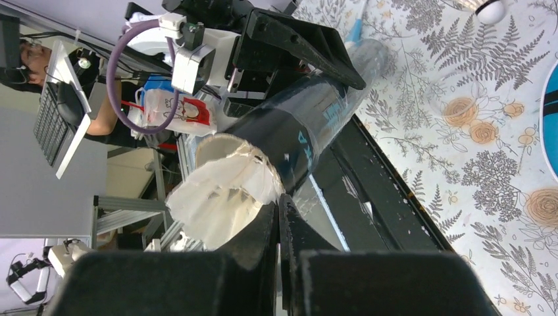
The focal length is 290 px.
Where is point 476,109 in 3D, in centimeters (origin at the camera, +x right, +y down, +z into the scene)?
(25.1, -6.7, 36.3)

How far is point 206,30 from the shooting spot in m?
0.273

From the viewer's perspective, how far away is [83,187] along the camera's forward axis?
2.088 meters

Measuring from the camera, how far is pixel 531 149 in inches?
12.47

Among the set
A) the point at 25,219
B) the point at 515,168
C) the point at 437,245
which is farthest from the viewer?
the point at 25,219

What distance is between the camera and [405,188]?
1.351 ft

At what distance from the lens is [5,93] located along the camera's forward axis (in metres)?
1.899

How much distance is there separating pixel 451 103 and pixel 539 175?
0.132 metres

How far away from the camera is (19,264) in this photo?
6.997 ft

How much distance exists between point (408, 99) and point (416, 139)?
0.067 meters

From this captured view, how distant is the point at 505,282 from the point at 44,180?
8.049ft

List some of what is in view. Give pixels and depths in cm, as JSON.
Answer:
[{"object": "white shuttlecock", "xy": [220, 193], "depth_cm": 15.4}]

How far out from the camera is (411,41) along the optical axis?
44.6 centimetres

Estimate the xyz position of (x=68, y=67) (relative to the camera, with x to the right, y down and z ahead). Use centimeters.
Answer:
(-46.2, -20.3, 61.0)

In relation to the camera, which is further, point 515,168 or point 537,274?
point 515,168

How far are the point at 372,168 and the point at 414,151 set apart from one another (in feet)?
0.227

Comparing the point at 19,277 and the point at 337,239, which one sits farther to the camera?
the point at 19,277

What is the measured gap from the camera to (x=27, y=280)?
2.138 meters
